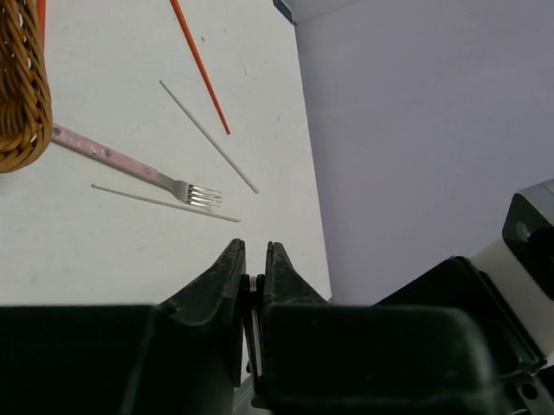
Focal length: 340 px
[request] What's the distance to pixel <213, 399> from the camera position?
a. 4 cm
b. 3 cm
c. 7 cm
[reply] c
[request] i need the depth for pixel <157, 129>
a. 38 cm
b. 22 cm
[reply] a
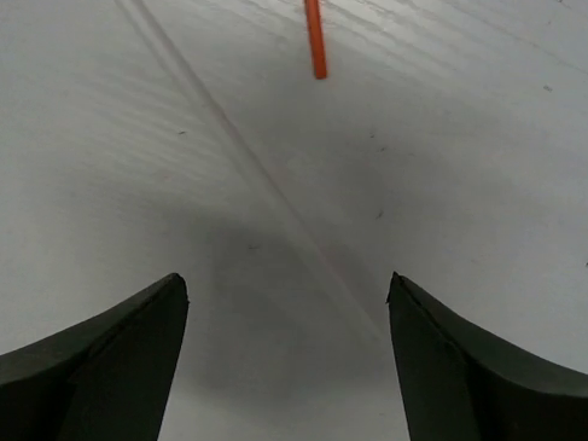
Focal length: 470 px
[request] What's the distance to pixel <289, 325> from the camera position?
a. 41 cm
b. 19 cm
[reply] b
[request] i need the depth for pixel <312, 399>
a. 73 cm
b. 38 cm
c. 20 cm
d. 139 cm
[reply] c
